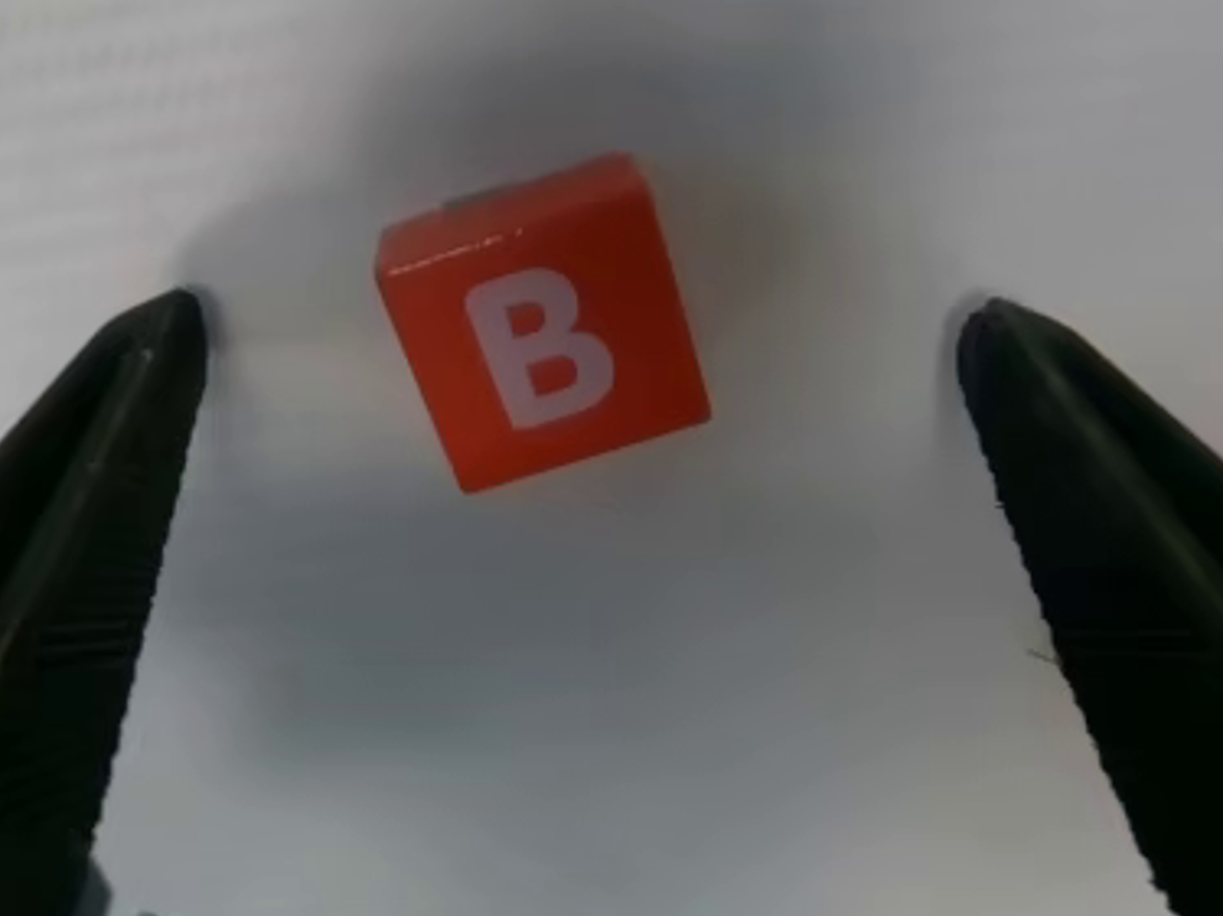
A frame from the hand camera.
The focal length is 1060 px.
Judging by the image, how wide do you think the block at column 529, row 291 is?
29 mm
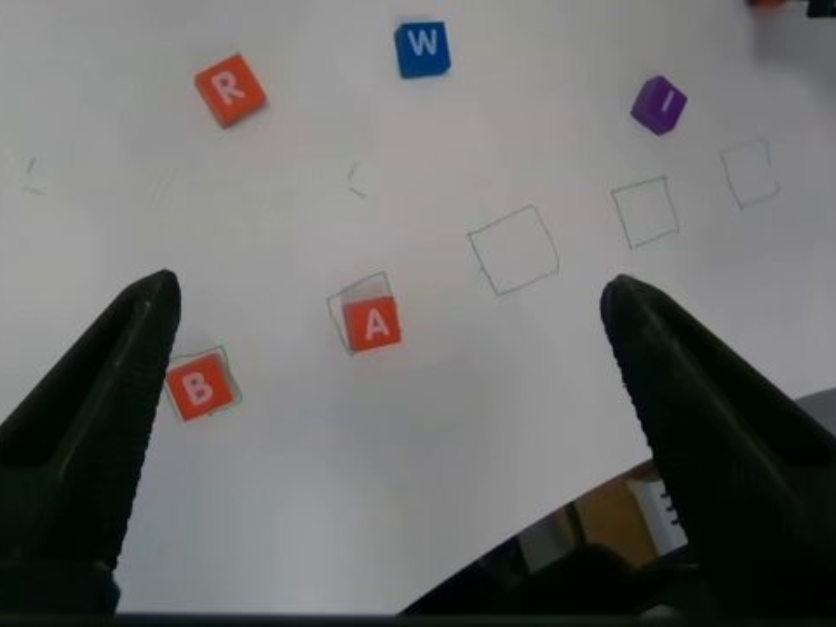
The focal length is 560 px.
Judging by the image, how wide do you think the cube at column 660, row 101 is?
35 mm
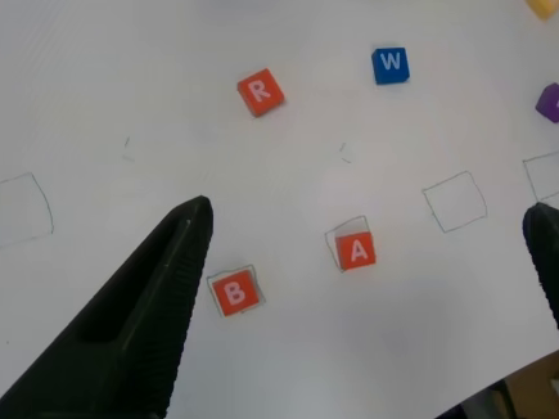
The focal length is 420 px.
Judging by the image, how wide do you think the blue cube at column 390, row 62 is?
32 mm
